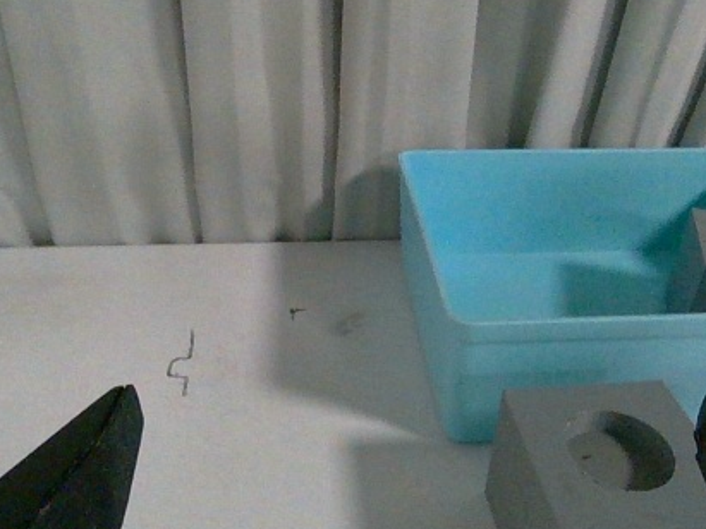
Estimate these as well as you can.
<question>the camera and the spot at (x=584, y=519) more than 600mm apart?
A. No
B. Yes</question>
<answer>A</answer>
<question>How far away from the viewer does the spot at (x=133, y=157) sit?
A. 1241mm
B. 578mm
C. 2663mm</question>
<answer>B</answer>
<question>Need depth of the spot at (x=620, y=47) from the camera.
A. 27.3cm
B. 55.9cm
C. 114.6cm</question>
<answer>B</answer>
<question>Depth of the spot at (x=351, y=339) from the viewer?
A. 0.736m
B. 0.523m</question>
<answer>B</answer>
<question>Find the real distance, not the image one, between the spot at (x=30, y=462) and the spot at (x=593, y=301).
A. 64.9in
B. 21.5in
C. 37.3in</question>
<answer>B</answer>
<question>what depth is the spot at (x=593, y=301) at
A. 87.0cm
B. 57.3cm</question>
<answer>B</answer>
